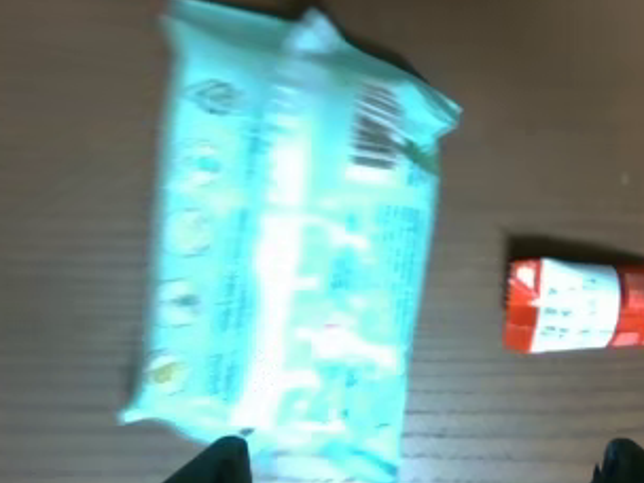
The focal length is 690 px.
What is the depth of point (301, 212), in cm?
18.6
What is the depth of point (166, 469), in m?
0.22
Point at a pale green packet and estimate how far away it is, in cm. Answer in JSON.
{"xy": [287, 242], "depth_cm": 18.6}
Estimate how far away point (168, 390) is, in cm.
18.6
